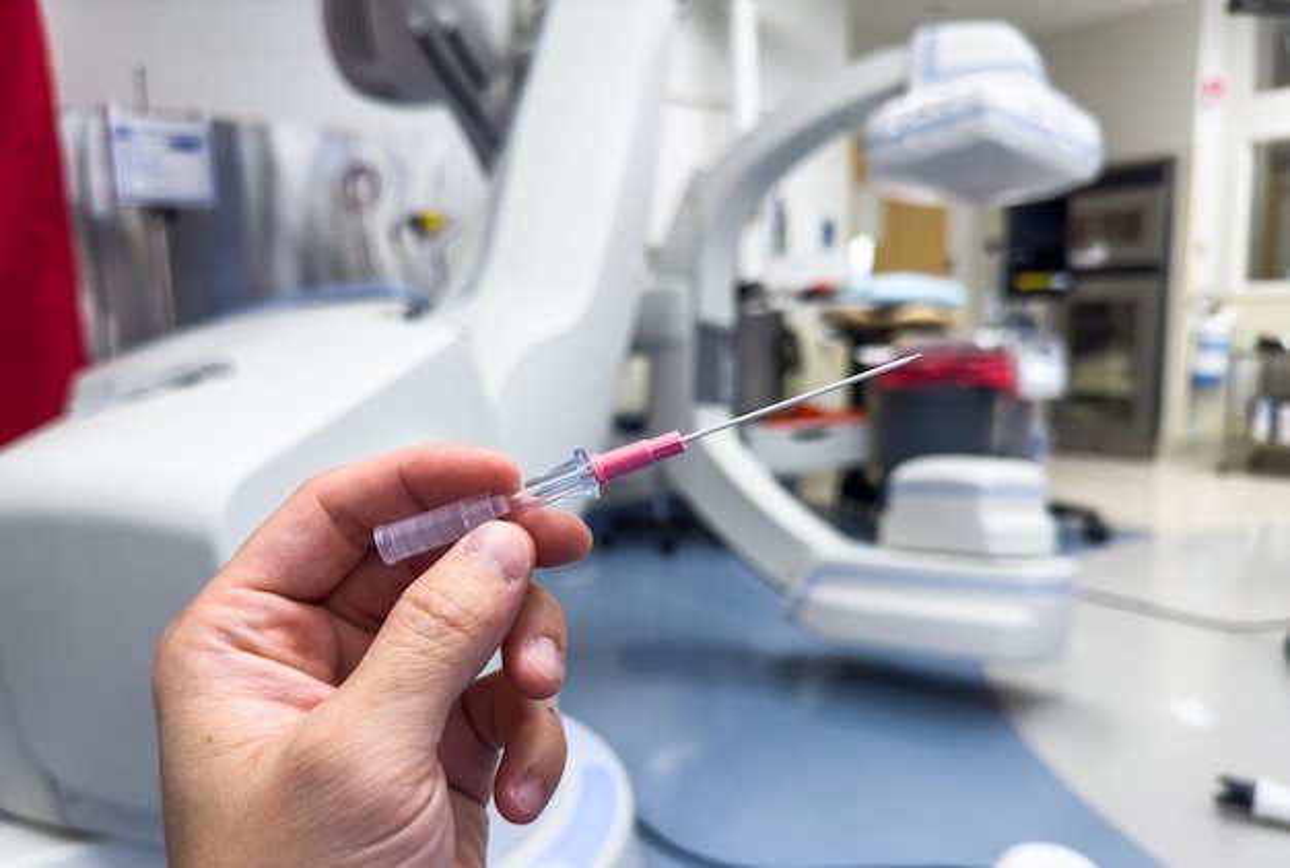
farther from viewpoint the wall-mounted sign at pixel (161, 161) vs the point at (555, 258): the wall-mounted sign at pixel (161, 161)
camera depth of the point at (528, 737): 0.72 meters
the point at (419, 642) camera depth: 0.56 meters
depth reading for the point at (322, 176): 2.96 meters
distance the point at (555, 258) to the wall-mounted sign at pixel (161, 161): 1.58 meters
